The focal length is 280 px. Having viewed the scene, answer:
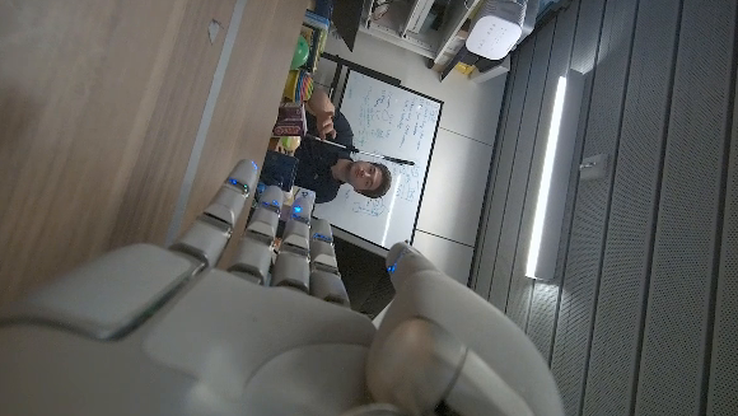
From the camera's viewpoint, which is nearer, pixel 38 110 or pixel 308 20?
pixel 38 110

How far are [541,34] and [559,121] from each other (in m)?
1.00

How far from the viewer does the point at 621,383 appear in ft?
4.10

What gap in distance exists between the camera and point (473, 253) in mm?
2437

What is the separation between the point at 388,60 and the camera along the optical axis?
252.9cm

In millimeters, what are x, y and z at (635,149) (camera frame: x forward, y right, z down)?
(1486, 1284, -257)

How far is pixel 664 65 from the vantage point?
4.868ft

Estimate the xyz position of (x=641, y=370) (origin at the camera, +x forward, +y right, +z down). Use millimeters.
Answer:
(1202, 1097, 612)

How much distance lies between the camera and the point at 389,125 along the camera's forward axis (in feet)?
7.03

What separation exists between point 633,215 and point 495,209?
0.96m

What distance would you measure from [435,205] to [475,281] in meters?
0.65

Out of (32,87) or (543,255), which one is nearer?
(32,87)

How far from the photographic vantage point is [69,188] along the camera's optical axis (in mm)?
125

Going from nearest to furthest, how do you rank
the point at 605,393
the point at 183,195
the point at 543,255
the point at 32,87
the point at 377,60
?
1. the point at 32,87
2. the point at 183,195
3. the point at 605,393
4. the point at 543,255
5. the point at 377,60

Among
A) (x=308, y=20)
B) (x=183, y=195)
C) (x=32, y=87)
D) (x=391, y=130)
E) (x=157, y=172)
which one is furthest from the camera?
(x=391, y=130)

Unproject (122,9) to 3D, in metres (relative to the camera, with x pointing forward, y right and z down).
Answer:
(0.135, -0.122, -0.091)

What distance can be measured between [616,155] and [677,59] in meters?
0.43

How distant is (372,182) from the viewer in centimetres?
157.3

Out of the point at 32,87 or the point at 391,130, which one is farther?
the point at 391,130

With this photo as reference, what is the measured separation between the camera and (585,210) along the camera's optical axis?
1627 mm

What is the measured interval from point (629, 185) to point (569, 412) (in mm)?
1053

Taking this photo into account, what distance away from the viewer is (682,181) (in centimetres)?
127.5

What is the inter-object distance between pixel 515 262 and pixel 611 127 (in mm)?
871
